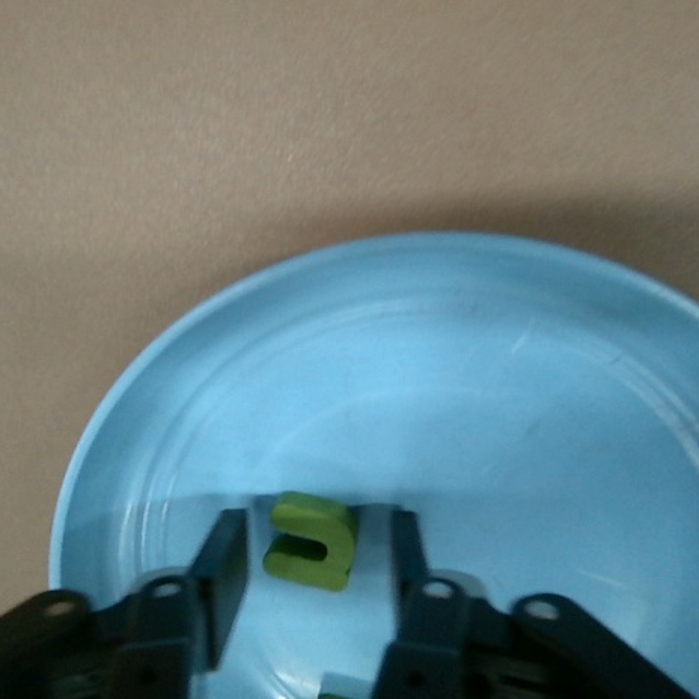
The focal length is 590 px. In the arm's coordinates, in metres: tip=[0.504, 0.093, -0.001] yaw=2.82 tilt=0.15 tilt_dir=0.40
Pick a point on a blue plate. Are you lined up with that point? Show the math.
Blue plate: at (591, 443)
Spot straight below the gripper: (316, 564)
Gap right in the image ≈ 0.073 m
Gap up in the image ≈ 0.037 m
Image right, in the arm's axes = (cos(yaw), sin(yaw)) = (cos(2.82), sin(2.82)) = (-0.949, 0.316)
Image up, in the arm's axes = (-sin(yaw), cos(yaw)) = (-0.316, -0.949)
Move = gap right × image right + gap up × image up = 0.073 × (-0.949, 0.316) + 0.037 × (-0.316, -0.949) = (-0.081, -0.012) m
Goal = tip + move = (0.504, 0.093) + (-0.081, -0.012) = (0.423, 0.081) m
Distance to move = √((-0.081)² + (-0.012)²) = 0.082 m
Lined up (within 0.02 m)? 0.082 ≥ 0.02, so no
